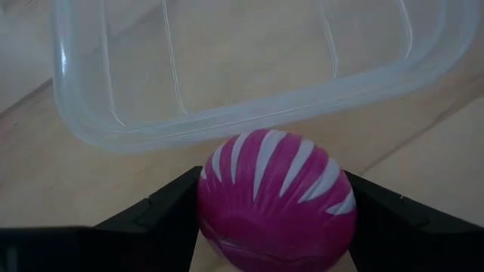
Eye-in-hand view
How far am I from the purple-white ball @ [276, 199], measured at the fingertips? (in metres) Return JSON.
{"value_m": 0.039}
